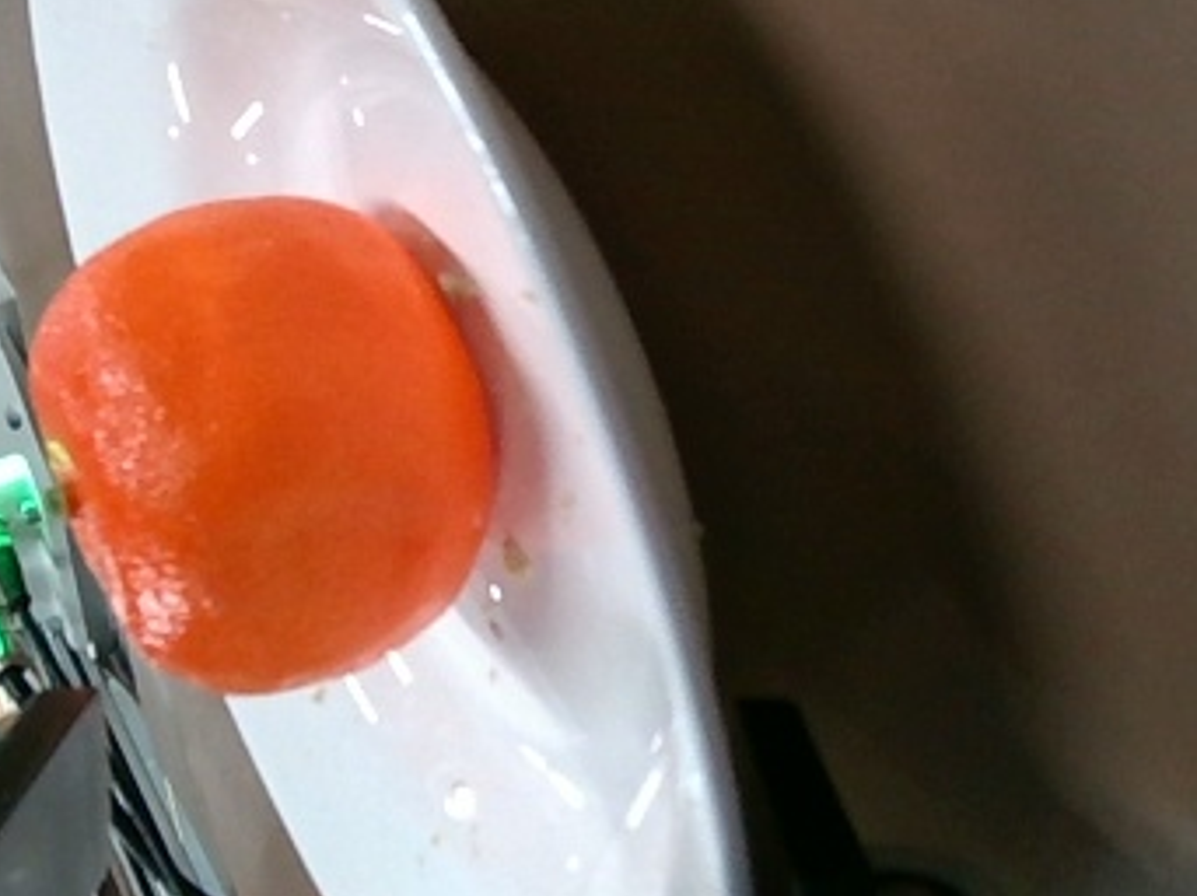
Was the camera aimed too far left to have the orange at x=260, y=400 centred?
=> no
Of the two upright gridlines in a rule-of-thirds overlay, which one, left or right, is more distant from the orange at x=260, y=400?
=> right
